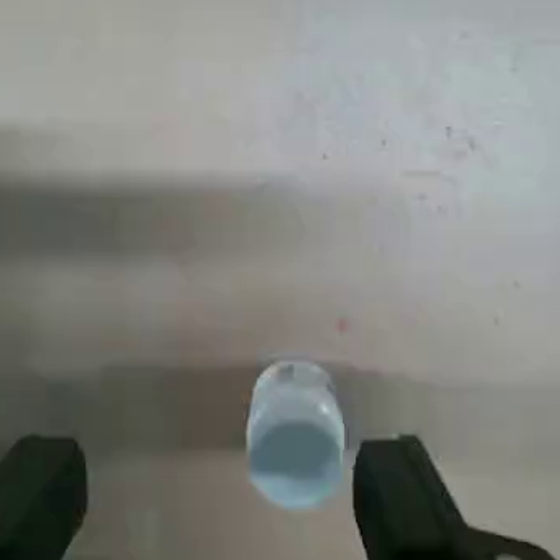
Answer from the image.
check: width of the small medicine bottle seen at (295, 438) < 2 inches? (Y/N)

Y.

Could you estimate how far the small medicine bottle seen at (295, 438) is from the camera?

Roughly 18.7 centimetres.

